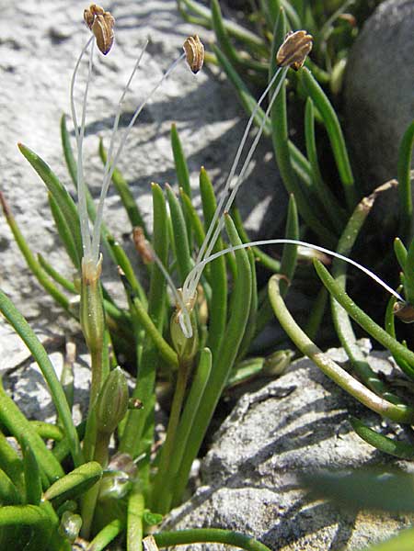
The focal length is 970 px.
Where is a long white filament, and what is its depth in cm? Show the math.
Position in the image: (238, 183)
Edges: (185, 300), (284, 67)
Span in the image = sqrt((284 - 185)^2 + (300 - 67)^2) = 253 px
True span ≈ 1.2 cm
Depth = focal length * true span / span in the image = 970 * 1.2 / 253 = 4.6 cm
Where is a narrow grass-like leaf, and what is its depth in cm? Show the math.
Position in the image: (221, 357)
Edges: (177, 500), (229, 217)
Span in the image = sqrt((229 - 177)^2 + (500 - 217)^2) = 288 px
True span ≈ 1.5 cm
Depth = focal length * true span / span in the image = 970 * 1.5 / 288 = 5.1 cm
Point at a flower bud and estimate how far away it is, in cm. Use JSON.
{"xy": [112, 401], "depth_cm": 4.6}
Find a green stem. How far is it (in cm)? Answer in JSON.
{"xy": [170, 439], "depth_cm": 5.1}
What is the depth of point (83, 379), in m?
0.056
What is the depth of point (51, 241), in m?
0.062
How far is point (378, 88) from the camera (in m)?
0.063
